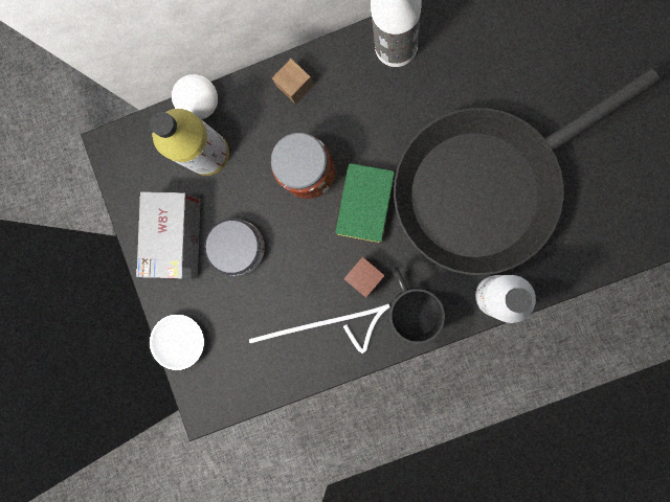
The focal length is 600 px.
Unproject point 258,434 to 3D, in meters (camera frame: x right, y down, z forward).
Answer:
(-0.219, 0.523, 1.712)

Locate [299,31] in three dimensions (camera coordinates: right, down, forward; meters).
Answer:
(-0.072, -0.452, 1.236)

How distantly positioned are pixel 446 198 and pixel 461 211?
30mm

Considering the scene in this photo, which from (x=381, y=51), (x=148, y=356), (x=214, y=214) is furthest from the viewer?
(x=148, y=356)

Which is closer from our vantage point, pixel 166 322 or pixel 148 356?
pixel 166 322

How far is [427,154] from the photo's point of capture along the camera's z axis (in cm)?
89.4

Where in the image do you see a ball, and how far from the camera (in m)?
(195, 95), 0.873 m

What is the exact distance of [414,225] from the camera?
34.55 inches

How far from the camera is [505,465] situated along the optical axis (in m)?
1.315

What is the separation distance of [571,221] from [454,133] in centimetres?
21.6

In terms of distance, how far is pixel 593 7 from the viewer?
88.2 cm

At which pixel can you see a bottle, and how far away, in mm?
(506, 297), 720 mm

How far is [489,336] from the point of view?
5.432ft

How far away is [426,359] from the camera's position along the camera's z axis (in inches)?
65.79

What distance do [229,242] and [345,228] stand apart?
17.3 centimetres

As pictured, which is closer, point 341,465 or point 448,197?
point 448,197

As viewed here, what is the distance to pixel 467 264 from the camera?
862 millimetres

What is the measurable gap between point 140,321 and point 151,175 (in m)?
0.852

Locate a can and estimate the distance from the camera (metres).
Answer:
(233,247), 0.888 metres

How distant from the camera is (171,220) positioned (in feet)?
2.836

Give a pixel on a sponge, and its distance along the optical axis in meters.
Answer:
(364, 203), 0.880 meters
